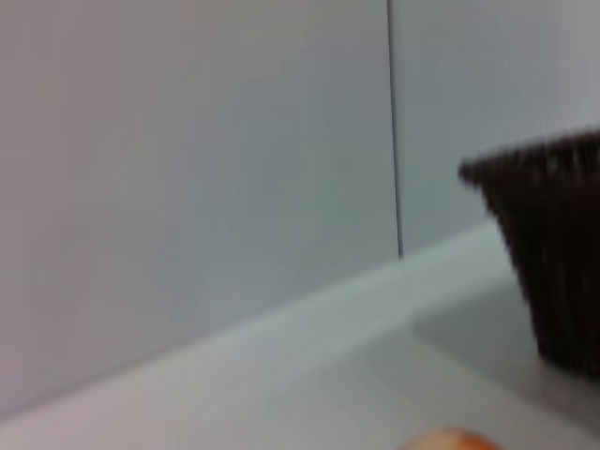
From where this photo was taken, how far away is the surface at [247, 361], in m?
Approximately 0.408 m.
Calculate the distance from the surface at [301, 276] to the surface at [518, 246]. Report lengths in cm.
Approximately 18.8 cm.
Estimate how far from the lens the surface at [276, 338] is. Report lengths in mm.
Approximately 431 mm.
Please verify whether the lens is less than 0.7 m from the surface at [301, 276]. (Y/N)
Y.
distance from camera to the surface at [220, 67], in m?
Approximately 0.391 m.
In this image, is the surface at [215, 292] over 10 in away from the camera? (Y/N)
Y.
